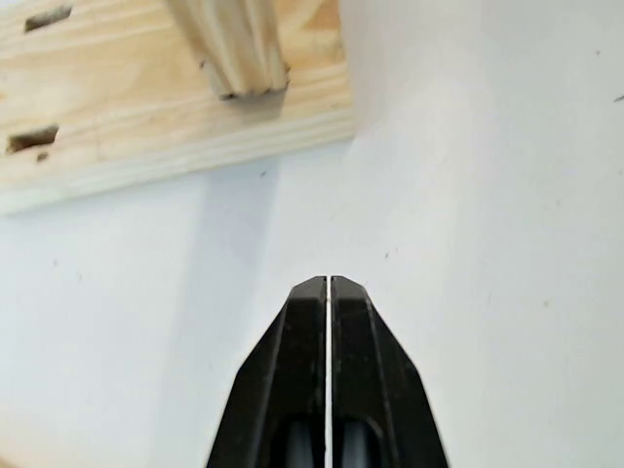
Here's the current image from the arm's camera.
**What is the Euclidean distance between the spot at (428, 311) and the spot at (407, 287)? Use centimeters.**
1.6 cm.

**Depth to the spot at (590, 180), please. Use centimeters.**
15.0 cm.

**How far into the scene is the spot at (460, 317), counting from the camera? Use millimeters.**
146 mm.

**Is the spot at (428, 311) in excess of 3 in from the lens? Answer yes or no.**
Yes.

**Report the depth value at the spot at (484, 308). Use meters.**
0.145 m.

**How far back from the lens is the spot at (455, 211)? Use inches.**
6.1 in.

